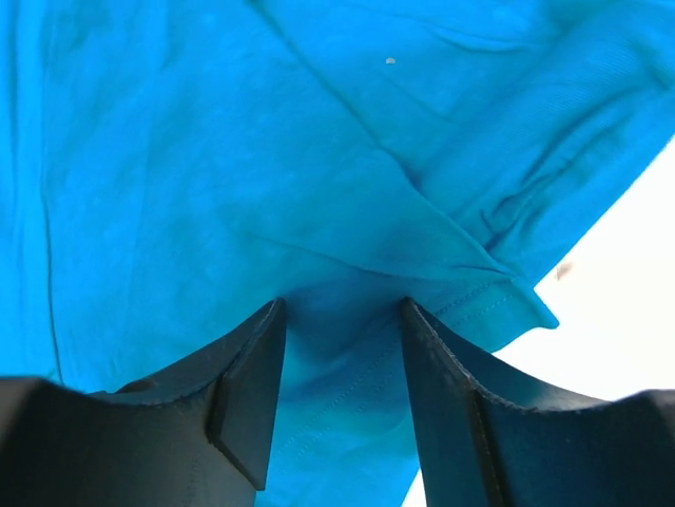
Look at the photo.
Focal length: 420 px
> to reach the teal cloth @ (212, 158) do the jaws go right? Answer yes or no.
no
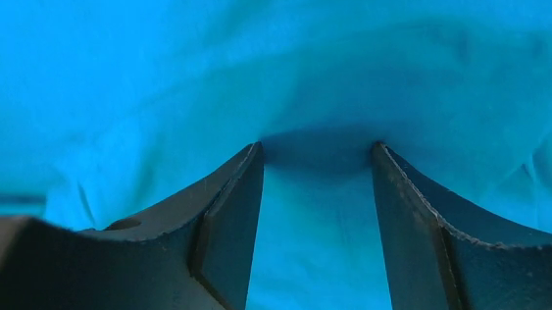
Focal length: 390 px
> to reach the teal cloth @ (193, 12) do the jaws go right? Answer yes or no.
no
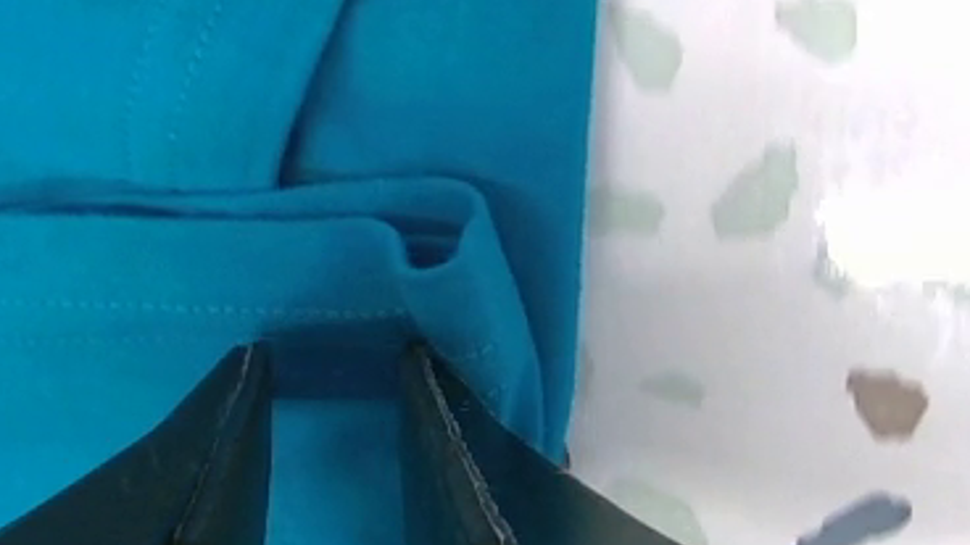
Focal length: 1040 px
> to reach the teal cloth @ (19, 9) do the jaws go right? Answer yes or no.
no
